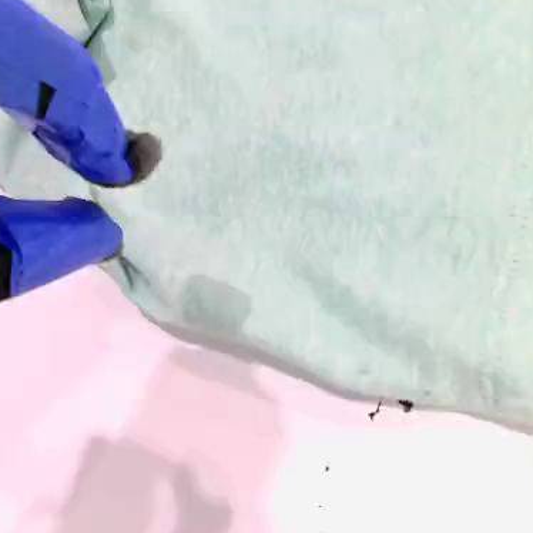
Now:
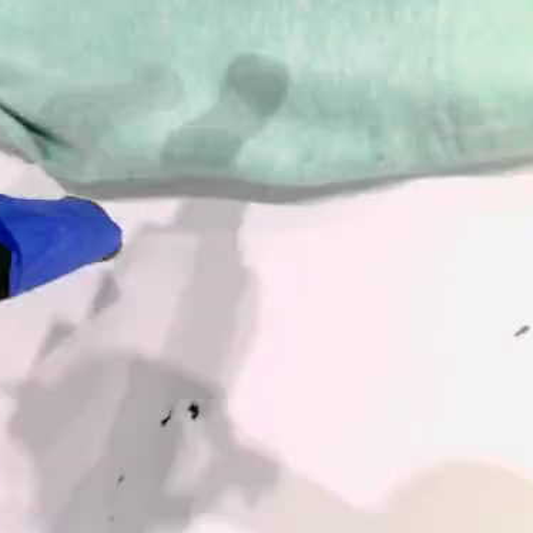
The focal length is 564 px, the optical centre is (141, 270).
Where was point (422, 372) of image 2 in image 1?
out of view
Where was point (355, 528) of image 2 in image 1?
out of view
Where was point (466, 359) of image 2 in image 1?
out of view
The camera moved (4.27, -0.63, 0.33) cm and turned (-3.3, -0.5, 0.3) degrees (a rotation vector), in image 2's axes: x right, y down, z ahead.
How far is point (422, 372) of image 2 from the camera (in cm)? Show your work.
Same point in image 1: out of view, so can't triangulate
Estimated depth ≈ 8.3 cm
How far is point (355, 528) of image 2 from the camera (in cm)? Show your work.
Same point in image 1: out of view, so can't triangulate
Estimated depth ≈ 8.6 cm
